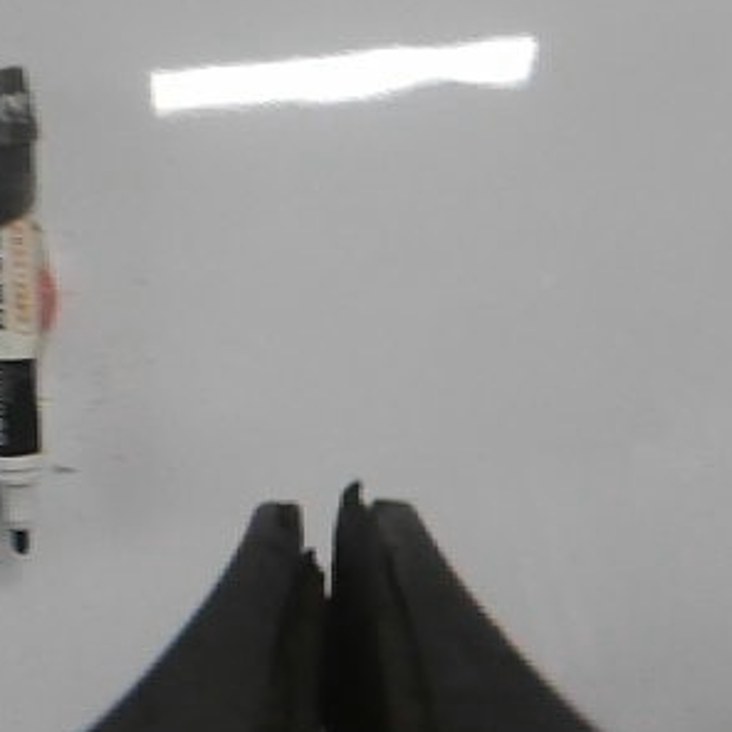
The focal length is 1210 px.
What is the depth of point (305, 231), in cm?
38.1
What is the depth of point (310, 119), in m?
0.376
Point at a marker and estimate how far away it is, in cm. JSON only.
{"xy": [6, 295], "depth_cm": 33.8}
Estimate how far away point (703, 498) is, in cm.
41.8
